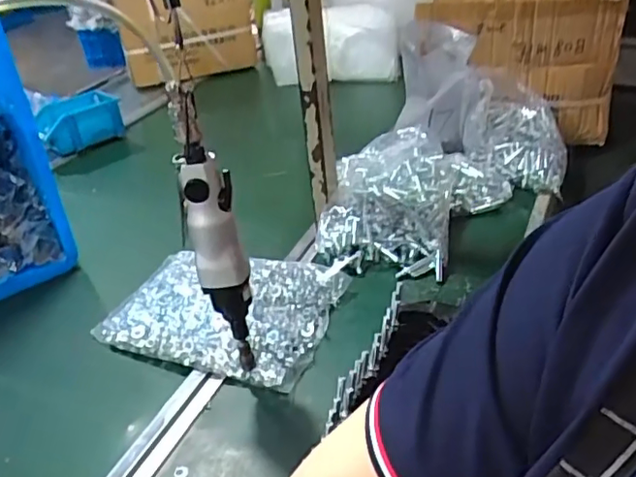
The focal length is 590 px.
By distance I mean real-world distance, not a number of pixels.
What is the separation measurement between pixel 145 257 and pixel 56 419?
719 mm

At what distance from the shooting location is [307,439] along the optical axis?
625 millimetres

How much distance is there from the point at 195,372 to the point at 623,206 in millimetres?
523

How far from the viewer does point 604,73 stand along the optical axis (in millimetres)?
1040

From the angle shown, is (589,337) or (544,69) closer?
(589,337)

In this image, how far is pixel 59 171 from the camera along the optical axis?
49.33 inches

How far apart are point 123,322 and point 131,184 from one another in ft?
1.846

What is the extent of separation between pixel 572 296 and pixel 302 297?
20.25 inches

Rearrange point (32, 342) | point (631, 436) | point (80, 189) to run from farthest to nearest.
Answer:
point (80, 189)
point (32, 342)
point (631, 436)

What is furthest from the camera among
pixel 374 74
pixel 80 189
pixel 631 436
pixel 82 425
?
pixel 374 74

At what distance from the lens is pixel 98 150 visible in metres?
1.310

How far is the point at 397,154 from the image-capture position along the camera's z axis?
3.156 ft

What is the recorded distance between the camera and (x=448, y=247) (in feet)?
2.745

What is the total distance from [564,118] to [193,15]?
1.033 m

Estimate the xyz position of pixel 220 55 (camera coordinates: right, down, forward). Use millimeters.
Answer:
(-290, -543, 1755)

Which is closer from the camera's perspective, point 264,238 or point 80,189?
point 264,238

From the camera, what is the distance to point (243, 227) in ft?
3.200

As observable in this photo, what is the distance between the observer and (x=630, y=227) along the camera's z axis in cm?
24.8

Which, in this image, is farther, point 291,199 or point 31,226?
point 291,199

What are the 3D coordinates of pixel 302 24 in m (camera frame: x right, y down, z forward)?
(-0.019, -0.259, 0.717)

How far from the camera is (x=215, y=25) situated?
1.708 m

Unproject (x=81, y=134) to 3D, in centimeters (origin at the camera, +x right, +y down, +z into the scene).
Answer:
(-51.2, -22.6, 127.8)

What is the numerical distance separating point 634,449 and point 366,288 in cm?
55.8
